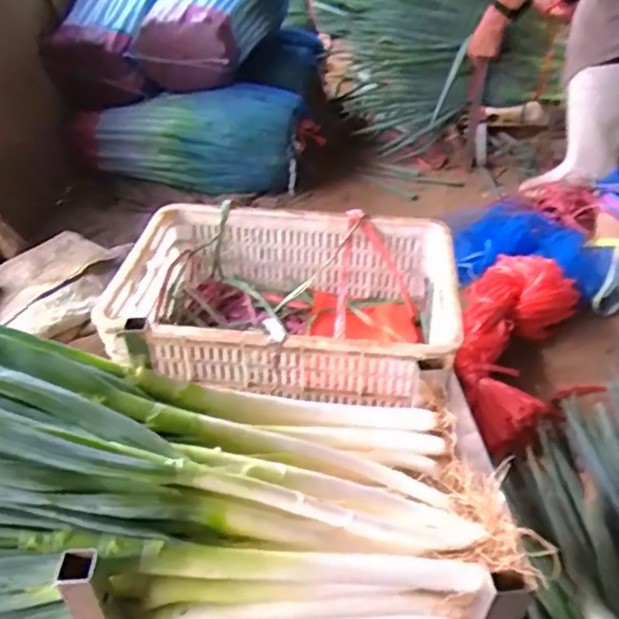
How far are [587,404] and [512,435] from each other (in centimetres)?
19.6

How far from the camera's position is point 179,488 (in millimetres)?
553

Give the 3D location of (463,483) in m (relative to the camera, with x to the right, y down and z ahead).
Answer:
(0.172, 0.194, 0.696)

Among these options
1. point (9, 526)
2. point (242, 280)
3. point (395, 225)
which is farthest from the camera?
point (242, 280)

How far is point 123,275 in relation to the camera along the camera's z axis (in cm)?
94.5

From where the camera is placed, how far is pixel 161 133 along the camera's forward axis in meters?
1.62

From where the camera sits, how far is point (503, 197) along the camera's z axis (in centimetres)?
172.1

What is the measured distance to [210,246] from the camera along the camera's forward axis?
1149mm

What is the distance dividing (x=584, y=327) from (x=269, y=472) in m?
0.93

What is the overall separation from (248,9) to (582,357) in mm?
1167

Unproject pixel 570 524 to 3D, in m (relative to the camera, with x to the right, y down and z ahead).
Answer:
(0.375, 0.308, 0.890)

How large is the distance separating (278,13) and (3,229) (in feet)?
3.19

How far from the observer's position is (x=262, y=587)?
55.8 centimetres

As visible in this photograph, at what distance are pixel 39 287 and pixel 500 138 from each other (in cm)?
149.3

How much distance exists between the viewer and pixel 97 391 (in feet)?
2.17

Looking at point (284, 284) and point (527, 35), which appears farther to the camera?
point (527, 35)

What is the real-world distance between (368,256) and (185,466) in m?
0.63

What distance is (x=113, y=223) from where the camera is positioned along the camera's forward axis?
1647mm

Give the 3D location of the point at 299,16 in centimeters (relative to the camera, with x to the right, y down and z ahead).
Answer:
(-4.0, -115.2, 242.5)

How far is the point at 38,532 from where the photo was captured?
0.51 metres

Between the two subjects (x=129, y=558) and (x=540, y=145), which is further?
(x=540, y=145)

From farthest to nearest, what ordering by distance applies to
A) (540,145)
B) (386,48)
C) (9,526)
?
(540,145)
(386,48)
(9,526)

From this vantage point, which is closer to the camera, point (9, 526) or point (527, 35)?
point (9, 526)
